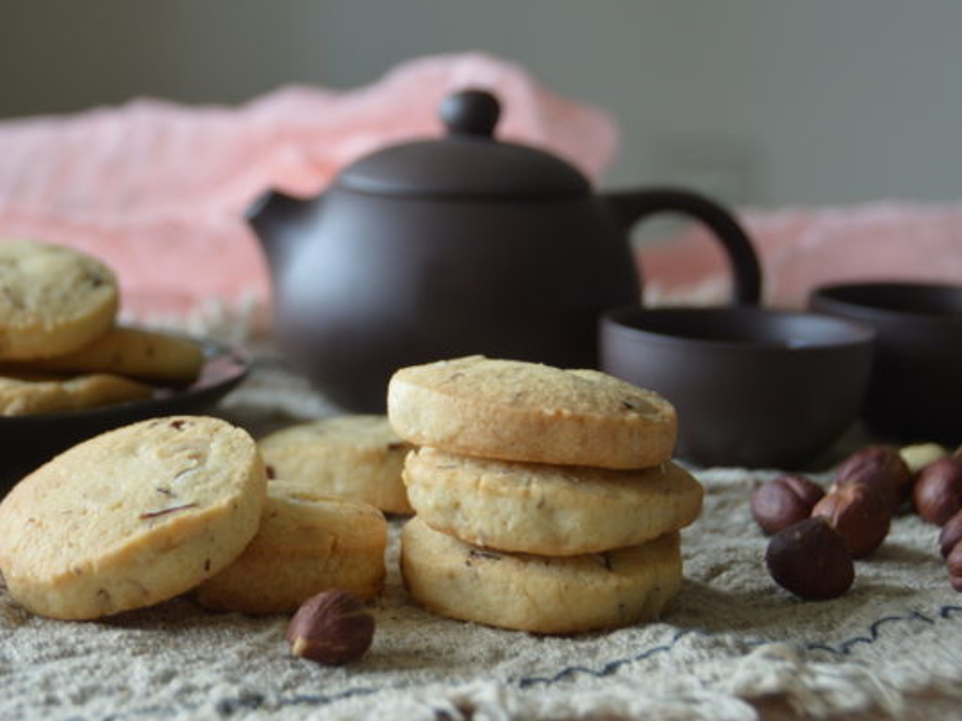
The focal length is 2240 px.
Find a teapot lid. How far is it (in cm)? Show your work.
Location: (466, 161)
Endpoints: (343, 170), (582, 174)
Apparent size = sqrt((582 - 343)**2 + (174 - 170)**2) = 239 px
Physical size ~ 6.2 cm
Depth = focal length * physical size / apparent size = 2240 * 6.2 / 239 = 58.1 cm
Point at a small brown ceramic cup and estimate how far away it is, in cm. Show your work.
Location: (745, 379)
Endpoints: (602, 350), (862, 400)
Apparent size = sqrt((862 - 602)**2 + (400 - 350)**2) = 265 px
Physical size ~ 6.3 cm
Depth = focal length * physical size / apparent size = 2240 * 6.3 / 265 = 53.3 cm
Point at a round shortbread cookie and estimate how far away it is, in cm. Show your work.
Location: (547, 502)
Endpoints: (407, 495), (700, 509)
Apparent size = sqrt((700 - 407)**2 + (509 - 495)**2) = 293 px
Physical size ~ 5.6 cm
Depth = focal length * physical size / apparent size = 2240 * 5.6 / 293 = 42.8 cm
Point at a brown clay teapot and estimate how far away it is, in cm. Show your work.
Location: (457, 256)
Endpoints: (275, 281), (736, 223)
Apparent size = sqrt((736 - 275)**2 + (281 - 223)**2) = 465 px
Physical size ~ 11.9 cm
Depth = focal length * physical size / apparent size = 2240 * 11.9 / 465 = 57.3 cm
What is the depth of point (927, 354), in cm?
56.1
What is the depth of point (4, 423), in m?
0.49
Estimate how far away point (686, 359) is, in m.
0.53
